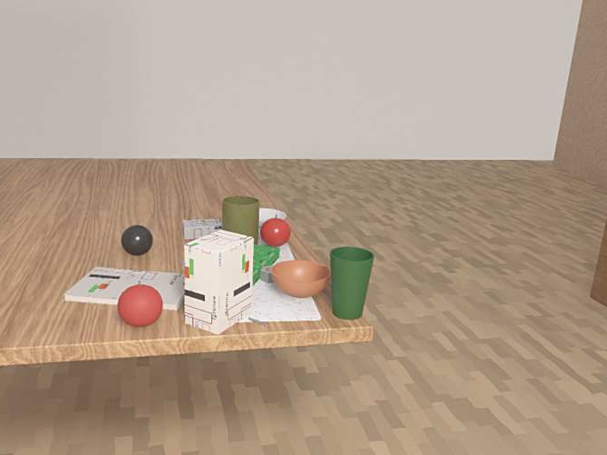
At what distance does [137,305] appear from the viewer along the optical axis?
0.894 m

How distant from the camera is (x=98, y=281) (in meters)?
1.067

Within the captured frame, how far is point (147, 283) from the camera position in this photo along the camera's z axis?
107.2cm

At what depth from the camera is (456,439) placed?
5.555 ft

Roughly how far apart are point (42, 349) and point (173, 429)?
0.891 m

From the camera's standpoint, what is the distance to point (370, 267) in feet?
3.214

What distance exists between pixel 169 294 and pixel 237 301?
0.152 meters

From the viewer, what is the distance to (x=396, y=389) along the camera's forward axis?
1922 mm

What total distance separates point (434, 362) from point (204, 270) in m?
1.421

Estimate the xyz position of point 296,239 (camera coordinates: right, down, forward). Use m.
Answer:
(-0.017, 0.030, 1.402)

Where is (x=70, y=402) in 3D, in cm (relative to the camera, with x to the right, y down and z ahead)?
(-70.6, 53.1, 174.2)

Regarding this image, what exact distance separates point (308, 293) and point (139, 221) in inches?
24.35

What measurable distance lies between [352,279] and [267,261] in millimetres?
270

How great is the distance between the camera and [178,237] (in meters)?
1.366

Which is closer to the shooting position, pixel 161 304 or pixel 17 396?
pixel 161 304

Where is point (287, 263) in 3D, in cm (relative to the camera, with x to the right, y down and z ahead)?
(-3.1, 6.9, 112.7)

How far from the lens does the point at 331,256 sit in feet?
3.209

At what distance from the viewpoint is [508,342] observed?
7.511 feet

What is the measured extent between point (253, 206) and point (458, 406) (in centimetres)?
101.9
